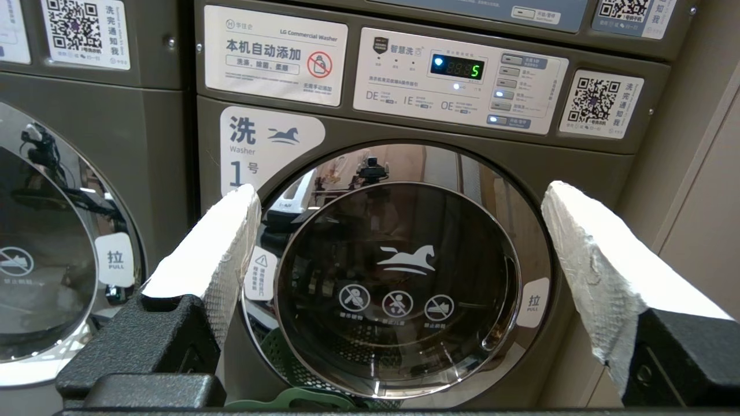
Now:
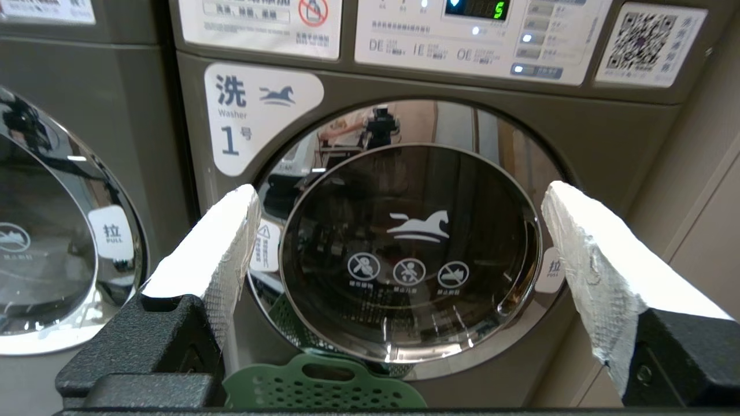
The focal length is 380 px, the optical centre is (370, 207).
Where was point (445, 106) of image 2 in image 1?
[432, 149]
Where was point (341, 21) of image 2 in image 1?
[343, 75]
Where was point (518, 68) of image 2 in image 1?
[493, 118]
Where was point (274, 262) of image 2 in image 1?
[269, 291]
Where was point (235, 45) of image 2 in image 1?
[250, 92]
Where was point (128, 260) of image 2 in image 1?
[126, 288]
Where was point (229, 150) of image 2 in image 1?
[236, 182]
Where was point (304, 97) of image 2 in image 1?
[308, 137]
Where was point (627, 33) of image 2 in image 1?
[582, 93]
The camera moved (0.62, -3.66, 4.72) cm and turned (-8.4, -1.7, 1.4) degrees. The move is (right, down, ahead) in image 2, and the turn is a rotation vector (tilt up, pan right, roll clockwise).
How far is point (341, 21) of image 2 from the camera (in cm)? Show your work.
In image 1: (343, 75)
Lens distortion: small
Without the rotation = (343, 75) rotated by (8.4, 1.7, -1.4) degrees = (349, 10)
Disparity in y = 10 - 21 = -11 px
Pixels from centre = 10 - 207 = -197 px
Depth = (focal length * move down - pixels from centre * move ahead) / disparity = (380 * (-3.66) - (-197) * 4.72) / (-11) = (-1390.8 - (-929.84)) / (-11) = -460.96 / (-11) = 41.9 cm
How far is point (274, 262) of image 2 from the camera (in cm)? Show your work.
In image 1: (269, 291)
Lens distortion: small
Without the rotation = (269, 291) rotated by (8.4, 1.7, -1.4) degrees = (284, 236)
Disparity in y = 236 - 262 = -26 px
Pixels from centre = 236 - 207 = 29 px
Depth = (focal length * move down - pixels from centre * move ahead) / disparity = (380 * (-3.66) - 29 * 4.72) / (-26) = (-1390.8 - 136.88) / (-26) = -1527.68 / (-26) = 58.8 cm
